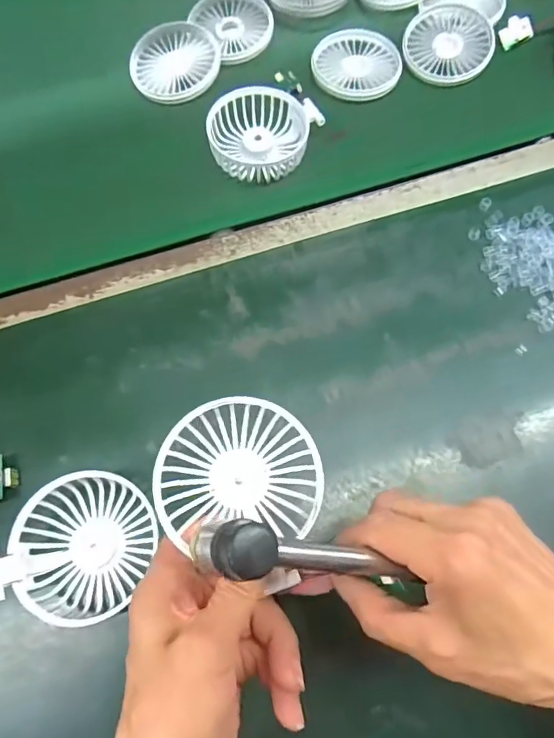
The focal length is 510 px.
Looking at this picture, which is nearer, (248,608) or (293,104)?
(248,608)

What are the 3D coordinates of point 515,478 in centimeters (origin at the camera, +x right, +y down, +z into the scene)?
(17.1, 7.9, 36.4)

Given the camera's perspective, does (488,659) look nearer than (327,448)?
Yes

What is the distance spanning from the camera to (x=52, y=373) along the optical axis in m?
0.39

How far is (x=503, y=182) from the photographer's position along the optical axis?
448mm

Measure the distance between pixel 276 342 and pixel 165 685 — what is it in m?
0.24

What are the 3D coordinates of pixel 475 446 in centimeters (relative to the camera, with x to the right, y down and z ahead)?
(14.5, 5.7, 37.0)

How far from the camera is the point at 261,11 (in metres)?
0.51

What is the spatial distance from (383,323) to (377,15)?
36.6 centimetres

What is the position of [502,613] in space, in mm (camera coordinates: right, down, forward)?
(92, 100, 207)

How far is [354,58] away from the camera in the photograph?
494mm

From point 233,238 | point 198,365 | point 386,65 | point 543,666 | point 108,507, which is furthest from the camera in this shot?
point 386,65

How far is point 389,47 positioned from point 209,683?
0.55 meters

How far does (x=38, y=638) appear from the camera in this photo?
0.32 meters

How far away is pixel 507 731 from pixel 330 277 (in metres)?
0.33

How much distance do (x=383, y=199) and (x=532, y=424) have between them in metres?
0.22

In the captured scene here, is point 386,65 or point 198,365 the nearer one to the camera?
point 198,365

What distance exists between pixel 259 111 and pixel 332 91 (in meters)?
0.08

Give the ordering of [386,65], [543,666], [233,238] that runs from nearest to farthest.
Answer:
[543,666], [233,238], [386,65]

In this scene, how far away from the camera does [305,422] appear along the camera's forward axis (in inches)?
14.78

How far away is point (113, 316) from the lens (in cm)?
40.0

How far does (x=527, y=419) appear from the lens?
37.8 centimetres

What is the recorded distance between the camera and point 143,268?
1.358ft
